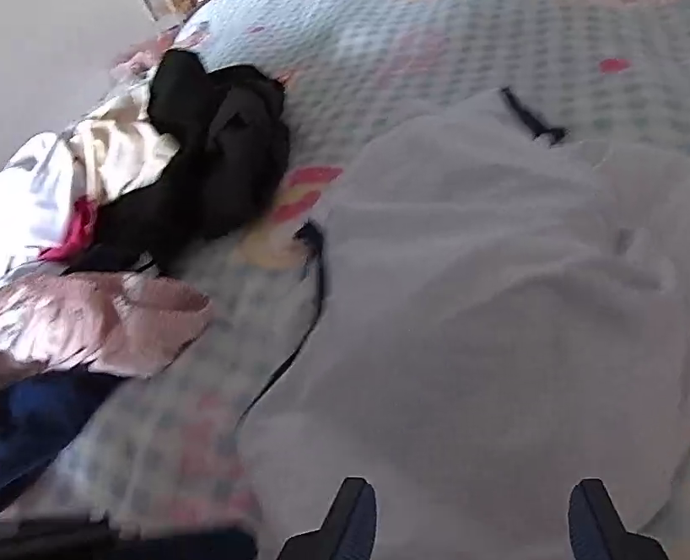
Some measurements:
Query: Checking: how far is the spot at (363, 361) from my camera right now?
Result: 0.243 metres.
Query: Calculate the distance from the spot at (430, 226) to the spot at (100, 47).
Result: 2.591 metres.
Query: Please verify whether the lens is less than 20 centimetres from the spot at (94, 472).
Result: No.
